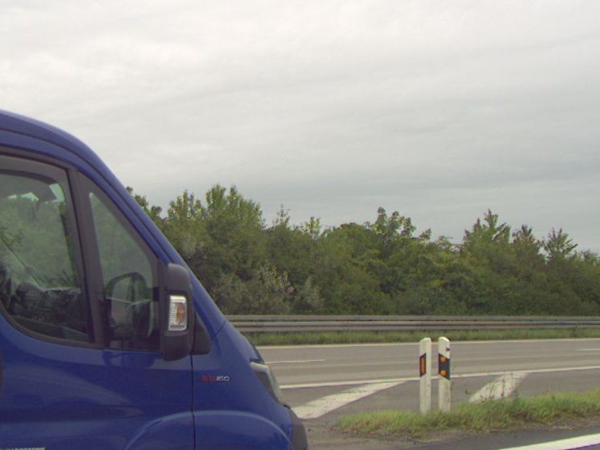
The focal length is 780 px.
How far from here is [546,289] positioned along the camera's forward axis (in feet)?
141

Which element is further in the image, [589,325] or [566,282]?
[566,282]

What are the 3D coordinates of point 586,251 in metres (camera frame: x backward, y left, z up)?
(-53.40, -17.24, -1.80)

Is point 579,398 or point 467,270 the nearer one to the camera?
point 579,398

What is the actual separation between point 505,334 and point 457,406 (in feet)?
77.3

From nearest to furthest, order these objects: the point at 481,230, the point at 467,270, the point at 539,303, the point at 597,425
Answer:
the point at 597,425 → the point at 467,270 → the point at 539,303 → the point at 481,230

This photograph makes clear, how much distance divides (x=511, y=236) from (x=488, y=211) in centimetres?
232

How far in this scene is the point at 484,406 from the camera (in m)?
10.1

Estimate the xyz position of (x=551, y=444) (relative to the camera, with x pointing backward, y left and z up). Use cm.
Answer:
(-873, -256, -223)

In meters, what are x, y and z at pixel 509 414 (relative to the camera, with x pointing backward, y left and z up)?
(-10.23, -2.51, -2.28)

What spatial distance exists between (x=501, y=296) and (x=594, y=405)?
94.3 feet

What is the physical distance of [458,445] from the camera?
8.33 m

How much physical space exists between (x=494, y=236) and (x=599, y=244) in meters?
8.53

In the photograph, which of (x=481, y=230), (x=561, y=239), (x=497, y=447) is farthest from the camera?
(x=561, y=239)

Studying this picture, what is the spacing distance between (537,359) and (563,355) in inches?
70.4

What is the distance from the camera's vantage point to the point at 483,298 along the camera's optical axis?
38549mm

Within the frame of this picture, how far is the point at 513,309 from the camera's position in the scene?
3607 centimetres

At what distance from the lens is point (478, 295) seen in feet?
125

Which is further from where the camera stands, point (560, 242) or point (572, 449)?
point (560, 242)

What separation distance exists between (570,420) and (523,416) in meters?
0.53

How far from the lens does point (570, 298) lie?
43.8 meters

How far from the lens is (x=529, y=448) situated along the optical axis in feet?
28.1

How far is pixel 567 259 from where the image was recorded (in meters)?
51.4
